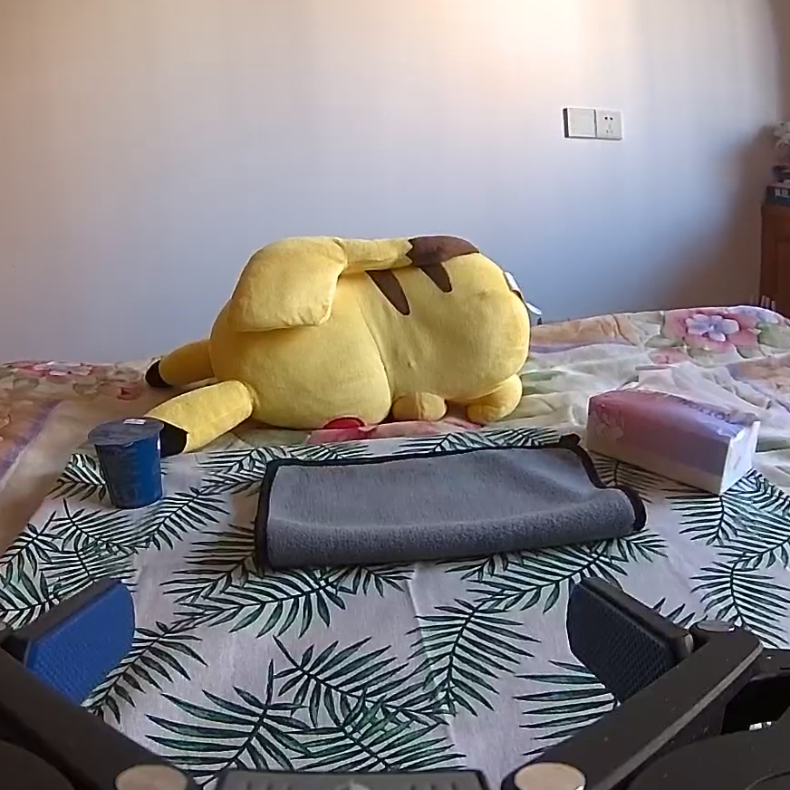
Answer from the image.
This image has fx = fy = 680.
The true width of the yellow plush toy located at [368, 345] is 21.6 centimetres.
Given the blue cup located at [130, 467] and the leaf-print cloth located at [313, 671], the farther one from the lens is the blue cup.
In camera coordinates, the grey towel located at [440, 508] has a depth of 52.5 centimetres.
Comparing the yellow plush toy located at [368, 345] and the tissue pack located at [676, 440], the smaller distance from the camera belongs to the tissue pack.
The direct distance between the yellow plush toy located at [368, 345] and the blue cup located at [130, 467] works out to 31.9 centimetres.
